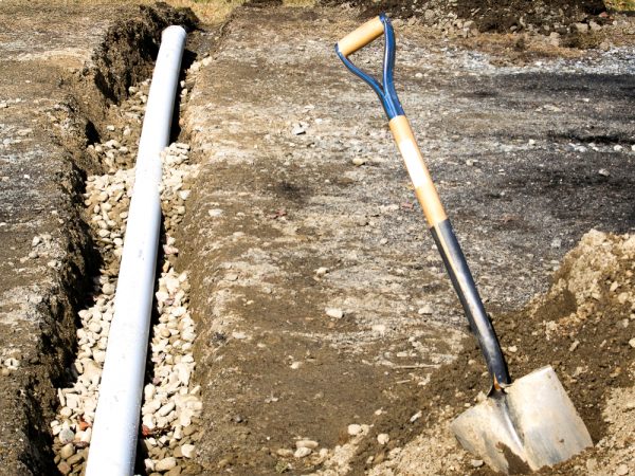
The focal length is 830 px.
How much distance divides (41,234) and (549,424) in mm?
3720

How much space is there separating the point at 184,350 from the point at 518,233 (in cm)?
240

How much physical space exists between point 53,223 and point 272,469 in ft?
9.12

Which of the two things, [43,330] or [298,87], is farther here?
[298,87]

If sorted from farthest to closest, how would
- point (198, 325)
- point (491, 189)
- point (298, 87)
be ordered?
1. point (298, 87)
2. point (491, 189)
3. point (198, 325)

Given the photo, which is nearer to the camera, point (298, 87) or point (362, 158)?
point (362, 158)

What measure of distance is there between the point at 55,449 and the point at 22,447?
356 mm

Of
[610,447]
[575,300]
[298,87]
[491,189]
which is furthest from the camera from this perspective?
[298,87]

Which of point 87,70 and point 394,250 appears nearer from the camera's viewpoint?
point 394,250

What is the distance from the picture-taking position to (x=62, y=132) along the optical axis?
7141 mm

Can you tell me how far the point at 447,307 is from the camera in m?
4.98

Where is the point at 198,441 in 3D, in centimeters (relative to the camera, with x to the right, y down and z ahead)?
(-62, 105, 432)

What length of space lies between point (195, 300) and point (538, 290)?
216 centimetres

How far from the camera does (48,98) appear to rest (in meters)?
7.64

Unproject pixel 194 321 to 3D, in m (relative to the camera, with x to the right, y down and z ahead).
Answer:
(-0.78, 0.53, 5.27)

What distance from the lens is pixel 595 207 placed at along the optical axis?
6098mm

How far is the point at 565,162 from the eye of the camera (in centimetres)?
675

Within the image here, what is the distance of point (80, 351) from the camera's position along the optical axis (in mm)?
5113

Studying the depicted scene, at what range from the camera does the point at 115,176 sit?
682 centimetres

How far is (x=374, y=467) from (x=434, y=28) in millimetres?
6686

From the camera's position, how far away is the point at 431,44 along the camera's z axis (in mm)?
9086

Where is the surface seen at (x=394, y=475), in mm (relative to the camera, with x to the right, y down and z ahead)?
(343, 1062, 3730)

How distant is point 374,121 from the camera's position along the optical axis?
737 centimetres
